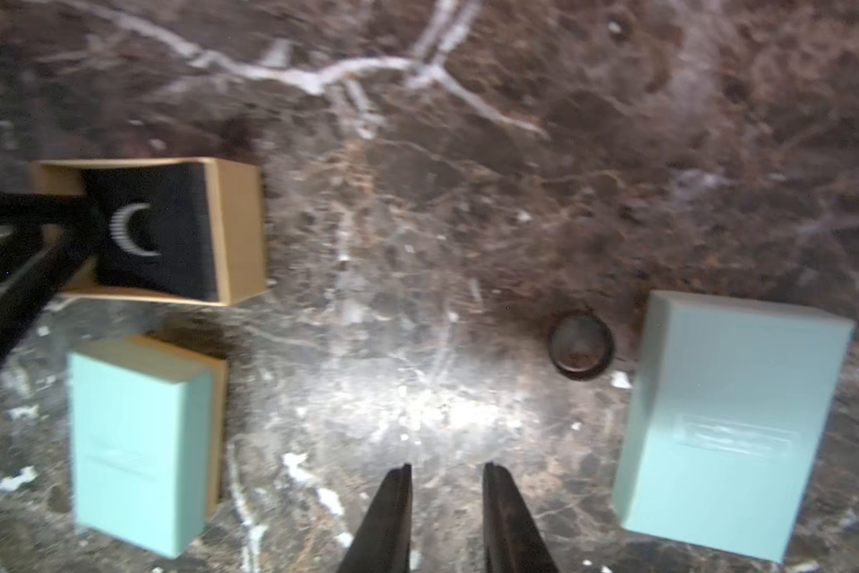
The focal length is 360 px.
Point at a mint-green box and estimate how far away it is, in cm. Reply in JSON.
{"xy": [738, 371], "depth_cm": 11.2}
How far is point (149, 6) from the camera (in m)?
0.142
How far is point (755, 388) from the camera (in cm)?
11.2
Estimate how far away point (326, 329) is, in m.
0.153
